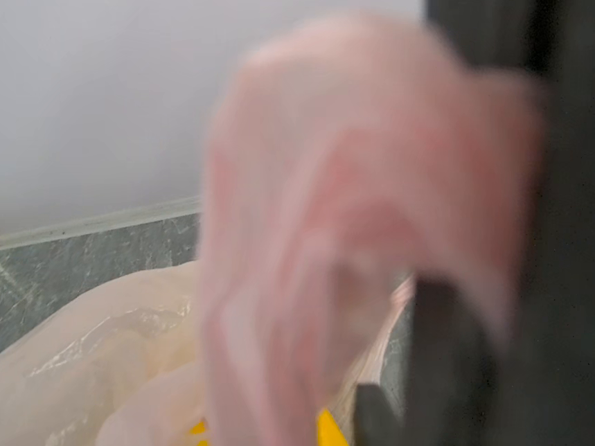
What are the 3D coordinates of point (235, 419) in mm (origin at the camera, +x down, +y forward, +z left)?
(29, 82, 10)

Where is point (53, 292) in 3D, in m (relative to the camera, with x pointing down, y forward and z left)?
(0.063, 0.502, 0.250)

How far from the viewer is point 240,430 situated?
0.082 meters

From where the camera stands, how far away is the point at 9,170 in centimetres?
54.8

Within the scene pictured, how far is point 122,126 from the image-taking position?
50.3 cm

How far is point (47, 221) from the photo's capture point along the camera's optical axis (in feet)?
1.947

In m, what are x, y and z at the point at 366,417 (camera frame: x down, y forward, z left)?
(0.032, 0.090, -0.013)

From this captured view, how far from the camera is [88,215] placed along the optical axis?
22.97 inches

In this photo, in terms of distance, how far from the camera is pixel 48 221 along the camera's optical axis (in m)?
0.593

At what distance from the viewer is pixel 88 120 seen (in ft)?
1.641

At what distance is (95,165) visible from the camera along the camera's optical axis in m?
0.538

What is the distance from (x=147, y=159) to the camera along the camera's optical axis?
52.9 cm
